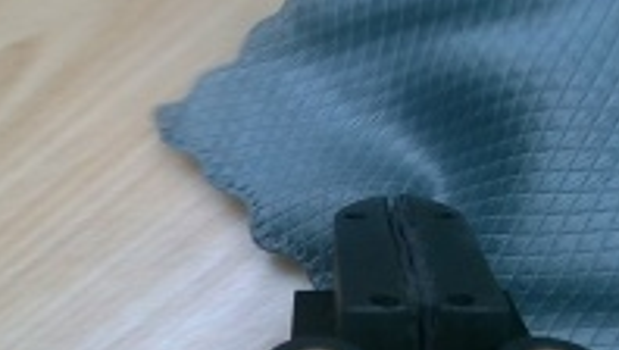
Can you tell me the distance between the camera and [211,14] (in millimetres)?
149

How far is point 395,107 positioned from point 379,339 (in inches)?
1.97

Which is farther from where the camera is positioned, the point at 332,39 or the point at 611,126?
the point at 332,39

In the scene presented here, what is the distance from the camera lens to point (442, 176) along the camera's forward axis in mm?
107

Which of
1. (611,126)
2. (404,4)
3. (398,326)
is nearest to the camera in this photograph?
(398,326)

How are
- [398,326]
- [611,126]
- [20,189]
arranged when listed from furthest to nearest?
[20,189] → [611,126] → [398,326]

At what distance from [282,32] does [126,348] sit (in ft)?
0.212

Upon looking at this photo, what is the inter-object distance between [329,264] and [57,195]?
6.5 centimetres

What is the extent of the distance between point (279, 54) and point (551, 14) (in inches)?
1.90

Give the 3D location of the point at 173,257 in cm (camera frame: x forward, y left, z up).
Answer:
(12.5, 2.5, -1.5)

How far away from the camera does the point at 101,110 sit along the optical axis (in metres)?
0.143

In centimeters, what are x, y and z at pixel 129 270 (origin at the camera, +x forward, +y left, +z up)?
(12.6, 3.3, -1.8)

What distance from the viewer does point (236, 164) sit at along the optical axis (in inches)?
4.58

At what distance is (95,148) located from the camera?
5.48 inches

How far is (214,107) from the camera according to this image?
12.5 centimetres

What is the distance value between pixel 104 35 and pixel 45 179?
3.5 cm

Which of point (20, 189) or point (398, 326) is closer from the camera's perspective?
point (398, 326)

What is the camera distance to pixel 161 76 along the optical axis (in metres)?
0.144

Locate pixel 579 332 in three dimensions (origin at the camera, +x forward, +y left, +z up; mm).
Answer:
(90, -37, -22)

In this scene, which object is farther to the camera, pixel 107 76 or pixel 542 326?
pixel 107 76

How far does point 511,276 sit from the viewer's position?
0.310ft

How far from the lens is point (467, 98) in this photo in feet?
0.352
